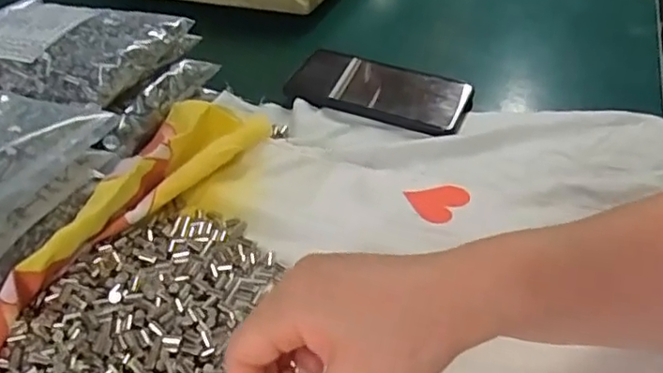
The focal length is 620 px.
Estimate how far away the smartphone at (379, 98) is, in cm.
56.4
